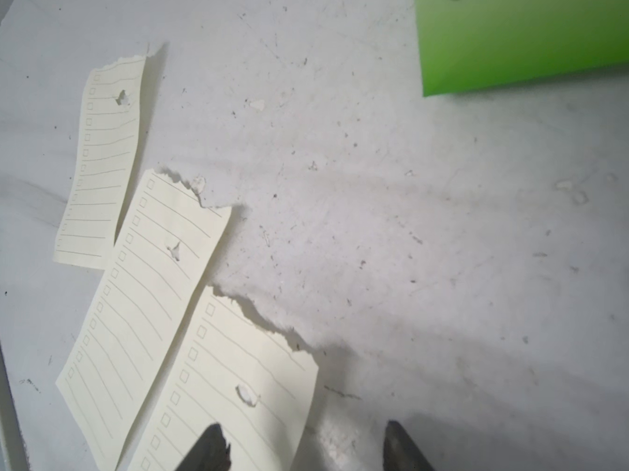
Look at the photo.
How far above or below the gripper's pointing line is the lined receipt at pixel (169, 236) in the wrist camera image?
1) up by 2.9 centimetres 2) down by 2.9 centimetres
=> 1)
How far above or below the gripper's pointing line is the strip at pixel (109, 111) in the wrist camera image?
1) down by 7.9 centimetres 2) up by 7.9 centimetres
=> 2)
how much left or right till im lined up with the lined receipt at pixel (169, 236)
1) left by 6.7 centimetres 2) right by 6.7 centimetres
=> 1)
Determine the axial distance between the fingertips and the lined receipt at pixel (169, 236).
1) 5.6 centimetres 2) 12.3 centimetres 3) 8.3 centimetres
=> 3)
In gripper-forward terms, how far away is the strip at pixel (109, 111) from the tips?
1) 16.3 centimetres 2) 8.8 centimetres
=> 1)
